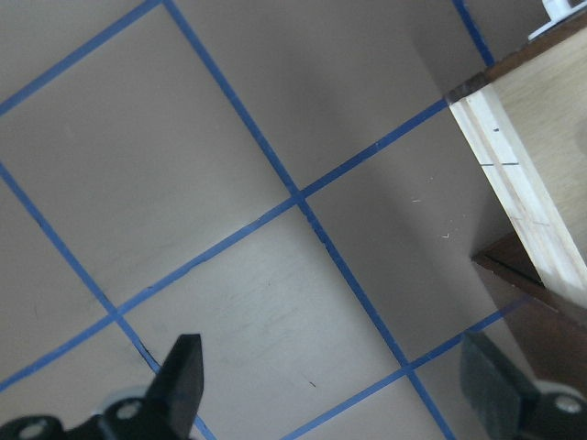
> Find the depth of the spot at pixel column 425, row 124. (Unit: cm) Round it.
45
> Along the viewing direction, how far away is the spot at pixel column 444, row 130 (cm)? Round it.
45
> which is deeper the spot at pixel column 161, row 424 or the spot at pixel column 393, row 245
spot at pixel column 393, row 245
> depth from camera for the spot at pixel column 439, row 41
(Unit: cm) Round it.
44
